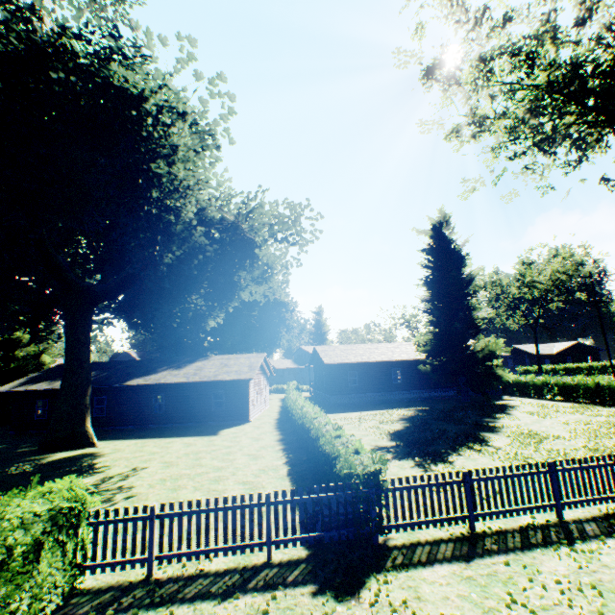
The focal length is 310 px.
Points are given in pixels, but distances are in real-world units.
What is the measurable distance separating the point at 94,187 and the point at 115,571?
49.4ft

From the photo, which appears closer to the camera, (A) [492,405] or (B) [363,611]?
(B) [363,611]

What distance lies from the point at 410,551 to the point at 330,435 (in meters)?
4.24

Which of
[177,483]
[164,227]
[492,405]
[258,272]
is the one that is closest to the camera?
[177,483]

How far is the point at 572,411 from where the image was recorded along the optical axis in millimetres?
22344

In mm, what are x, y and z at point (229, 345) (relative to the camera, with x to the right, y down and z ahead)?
(-12153, 5890, 47719)

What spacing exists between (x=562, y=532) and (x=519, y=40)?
56.4 feet

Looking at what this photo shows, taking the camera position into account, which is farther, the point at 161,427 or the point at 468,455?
the point at 161,427

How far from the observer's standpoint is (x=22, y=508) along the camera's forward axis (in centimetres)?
502

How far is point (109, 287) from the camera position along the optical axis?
1928cm

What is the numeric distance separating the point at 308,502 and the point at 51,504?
5104 millimetres

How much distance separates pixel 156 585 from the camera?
625 cm

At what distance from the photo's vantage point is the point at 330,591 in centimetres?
584

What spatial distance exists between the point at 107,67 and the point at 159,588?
19.1m

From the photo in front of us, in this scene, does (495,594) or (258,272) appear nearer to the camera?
(495,594)

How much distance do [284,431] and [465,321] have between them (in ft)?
71.4

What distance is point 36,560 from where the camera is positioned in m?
5.35

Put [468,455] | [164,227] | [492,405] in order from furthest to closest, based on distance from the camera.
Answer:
1. [492,405]
2. [164,227]
3. [468,455]

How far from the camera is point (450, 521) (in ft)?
25.1

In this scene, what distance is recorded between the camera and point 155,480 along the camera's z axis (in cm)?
1245

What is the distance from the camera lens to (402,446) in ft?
51.0

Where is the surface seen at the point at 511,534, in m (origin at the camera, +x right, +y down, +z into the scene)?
(4.87, 5.42, 7.33)

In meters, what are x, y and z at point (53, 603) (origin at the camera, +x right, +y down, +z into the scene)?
(-4.29, 5.00, 5.19)
